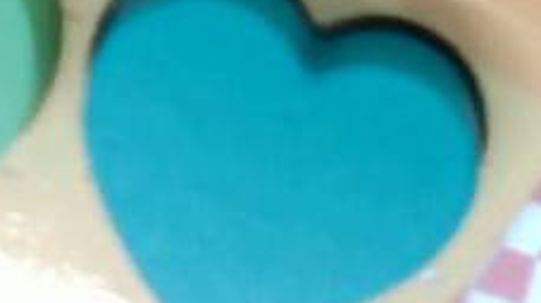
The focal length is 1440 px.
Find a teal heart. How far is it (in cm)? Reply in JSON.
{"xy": [287, 168], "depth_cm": 11.9}
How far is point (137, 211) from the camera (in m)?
0.122
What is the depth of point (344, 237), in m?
0.120
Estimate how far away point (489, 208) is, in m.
0.125
